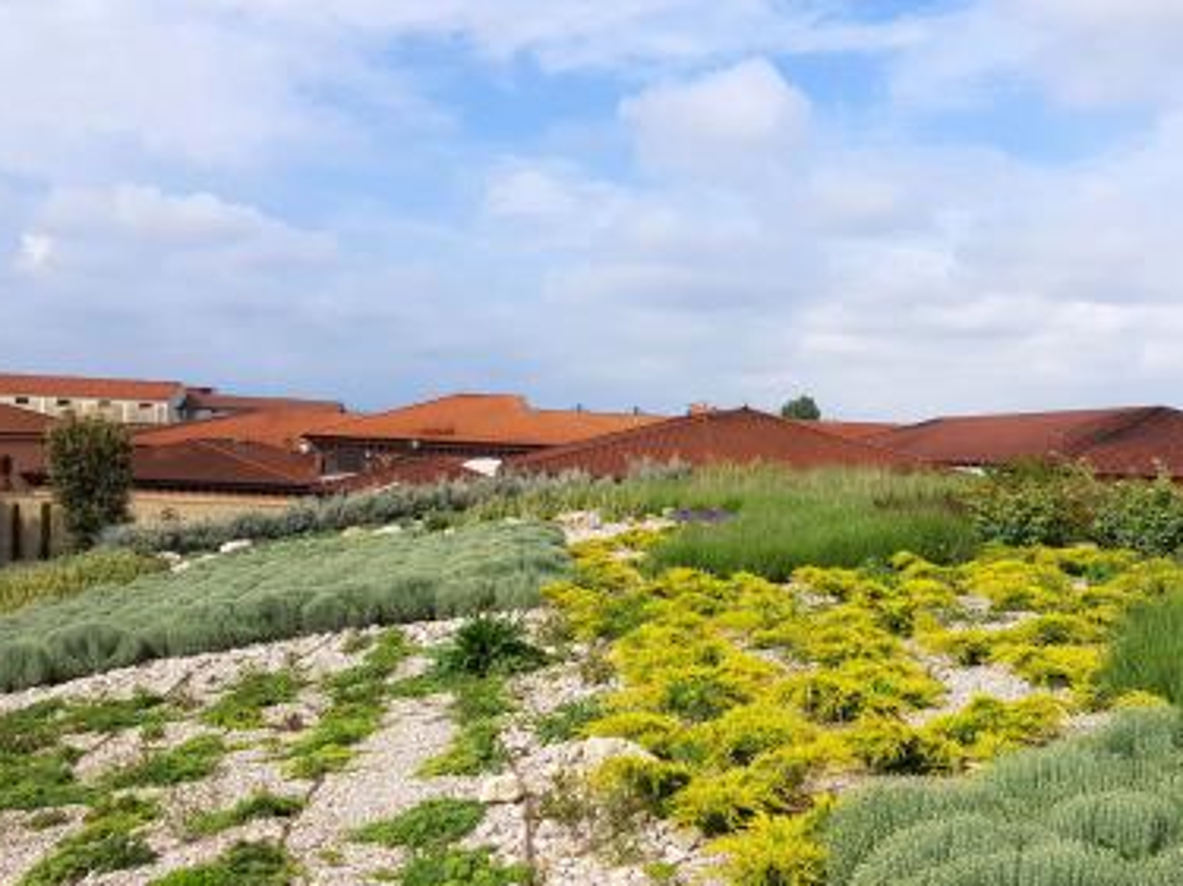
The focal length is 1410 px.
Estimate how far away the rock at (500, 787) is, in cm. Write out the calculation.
Edge pixels: (477, 790), (524, 787)
Real size ≈ 21.2 cm
Apparent size = √((524 − 477)² + (790 − 787)²) = 47 px
Distance = focal length × real size / apparent size = 1410 × 21.2 / 47 = 636.0 cm
